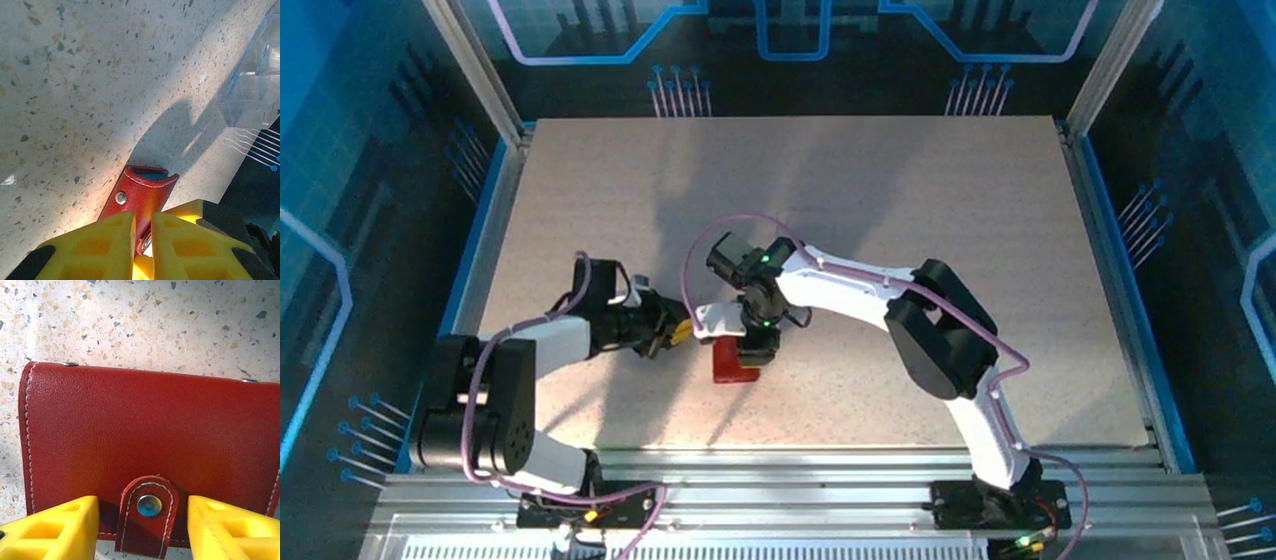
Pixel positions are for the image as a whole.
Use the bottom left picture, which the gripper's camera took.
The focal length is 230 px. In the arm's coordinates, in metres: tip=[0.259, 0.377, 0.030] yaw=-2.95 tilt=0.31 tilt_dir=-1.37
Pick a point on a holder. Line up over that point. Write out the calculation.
Holder: at (156, 432)
Spot straight below the gripper: (142, 507)
Error right in the image ≈ 0.005 m
Error up in the image ≈ 0.032 m
Image right, in the arm's axes = (cos(yaw), sin(yaw)) = (cos(-2.95), sin(-2.95)) = (-0.982, -0.190)
Image up, in the arm's axes = (-sin(yaw), cos(yaw)) = (0.190, -0.982)
Move = error right · image right + error up · image up = 0.005 · (-0.982, -0.190) + 0.032 · (0.190, -0.982) = (0.001, -0.032) m
Target = tip + move = (0.259, 0.377) + (0.001, -0.032) = (0.260, 0.345) m
Length of the move = √(0.001² + (-0.032)²) = 0.032 m
Lined up before moving (within 0.02 m)? 0.032 ≥ 0.02, so no
